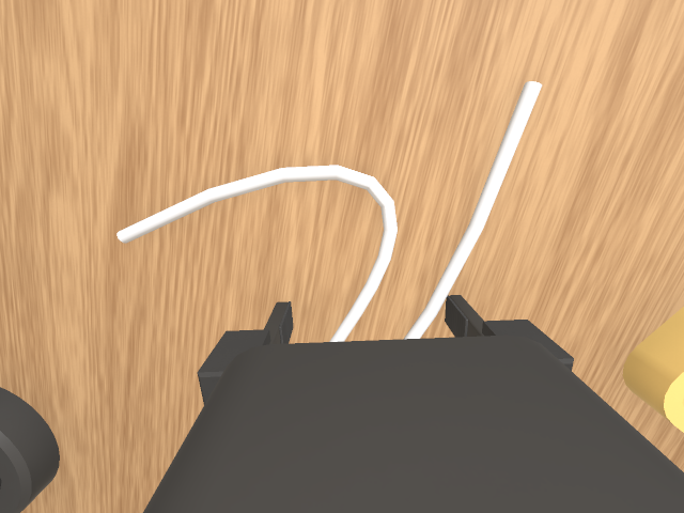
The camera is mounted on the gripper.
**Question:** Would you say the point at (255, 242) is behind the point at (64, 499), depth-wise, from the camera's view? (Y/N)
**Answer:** N

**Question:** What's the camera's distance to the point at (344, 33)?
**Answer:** About 4.8 inches.

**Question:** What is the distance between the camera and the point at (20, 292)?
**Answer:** Estimated at 6.3 inches.

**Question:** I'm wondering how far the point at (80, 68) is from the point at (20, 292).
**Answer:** Around 4.6 inches, point to point.

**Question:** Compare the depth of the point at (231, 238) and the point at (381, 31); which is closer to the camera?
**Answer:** Closer: the point at (381, 31)

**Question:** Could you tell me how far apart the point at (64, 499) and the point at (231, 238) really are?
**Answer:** Roughly 8.5 inches in a straight line.

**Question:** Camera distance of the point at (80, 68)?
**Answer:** It's roughly 5.2 inches from the lens.

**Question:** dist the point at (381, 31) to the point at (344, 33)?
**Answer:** Looks like 0.6 inches.

